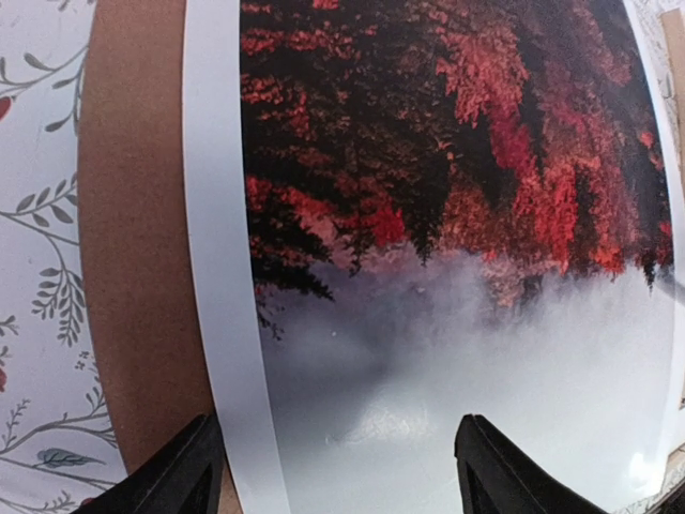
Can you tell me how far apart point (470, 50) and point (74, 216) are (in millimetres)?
144

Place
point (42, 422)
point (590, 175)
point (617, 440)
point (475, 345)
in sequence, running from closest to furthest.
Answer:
point (42, 422) → point (475, 345) → point (590, 175) → point (617, 440)

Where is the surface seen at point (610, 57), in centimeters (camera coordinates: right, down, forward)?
(16.3, -11.7, 15.6)

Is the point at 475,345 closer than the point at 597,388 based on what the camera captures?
Yes

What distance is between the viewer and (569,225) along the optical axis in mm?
140

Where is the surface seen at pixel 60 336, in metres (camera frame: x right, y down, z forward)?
(-0.078, 0.024, 0.080)

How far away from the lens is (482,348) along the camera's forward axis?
0.126m

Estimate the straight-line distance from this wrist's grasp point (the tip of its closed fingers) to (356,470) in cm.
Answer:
3.1

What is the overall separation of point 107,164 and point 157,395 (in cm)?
6.6

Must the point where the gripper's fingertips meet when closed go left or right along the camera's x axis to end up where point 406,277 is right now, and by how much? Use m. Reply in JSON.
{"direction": "right", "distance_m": 0.021}

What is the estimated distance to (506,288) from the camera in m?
0.128

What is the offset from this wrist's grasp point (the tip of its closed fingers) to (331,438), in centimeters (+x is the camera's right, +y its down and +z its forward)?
(-0.3, 0.8, 1.4)

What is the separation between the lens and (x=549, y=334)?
0.457ft

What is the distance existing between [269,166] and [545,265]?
0.378 ft

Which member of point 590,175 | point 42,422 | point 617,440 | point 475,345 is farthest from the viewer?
point 617,440

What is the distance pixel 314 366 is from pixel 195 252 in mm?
48

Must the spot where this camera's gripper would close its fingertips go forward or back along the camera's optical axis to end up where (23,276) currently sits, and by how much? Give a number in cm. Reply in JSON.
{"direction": "back", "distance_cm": 1.8}

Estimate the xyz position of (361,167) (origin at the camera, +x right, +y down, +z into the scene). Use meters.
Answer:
(0.006, -0.025, 0.106)

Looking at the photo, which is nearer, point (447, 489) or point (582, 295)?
point (447, 489)

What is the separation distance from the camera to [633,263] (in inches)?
6.49

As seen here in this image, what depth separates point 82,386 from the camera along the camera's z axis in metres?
0.082

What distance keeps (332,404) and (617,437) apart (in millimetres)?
220

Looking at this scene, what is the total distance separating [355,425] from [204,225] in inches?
3.07

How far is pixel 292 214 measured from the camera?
100 millimetres

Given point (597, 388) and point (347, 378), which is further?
point (597, 388)

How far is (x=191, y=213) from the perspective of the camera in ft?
0.299

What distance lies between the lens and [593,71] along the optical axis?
0.148 metres
